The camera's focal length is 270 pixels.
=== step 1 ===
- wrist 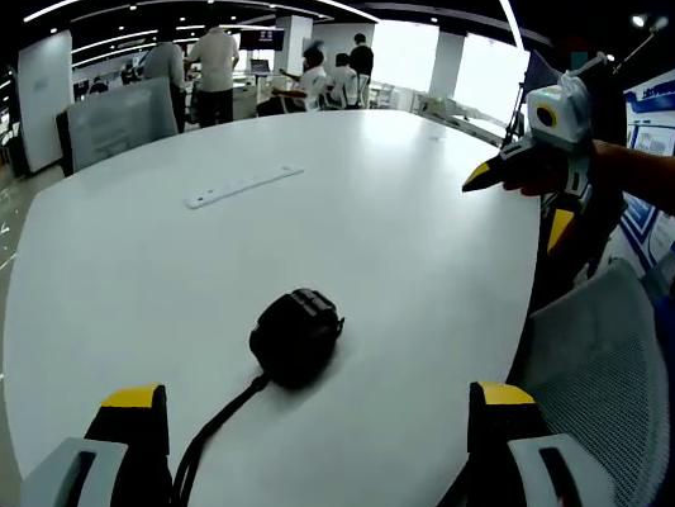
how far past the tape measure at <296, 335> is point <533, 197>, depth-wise ~0.59 m
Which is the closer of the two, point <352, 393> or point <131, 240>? point <352, 393>
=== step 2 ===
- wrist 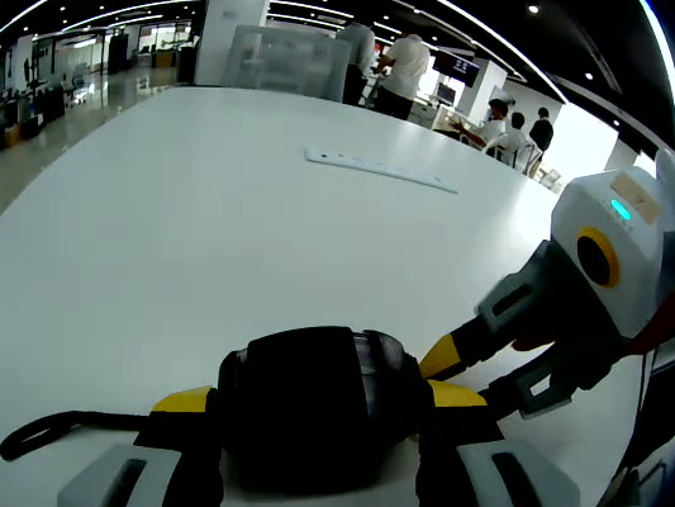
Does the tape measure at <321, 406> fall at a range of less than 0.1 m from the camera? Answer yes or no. yes
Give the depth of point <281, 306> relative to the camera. ~0.18 m
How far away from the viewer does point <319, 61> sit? ~0.86 m
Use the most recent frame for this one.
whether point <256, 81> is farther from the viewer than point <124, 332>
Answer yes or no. yes
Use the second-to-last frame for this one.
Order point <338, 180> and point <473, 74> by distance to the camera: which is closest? point <338, 180>
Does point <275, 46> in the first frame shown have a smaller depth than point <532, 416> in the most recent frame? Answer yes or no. no
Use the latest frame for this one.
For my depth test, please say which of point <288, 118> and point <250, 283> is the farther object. point <288, 118>
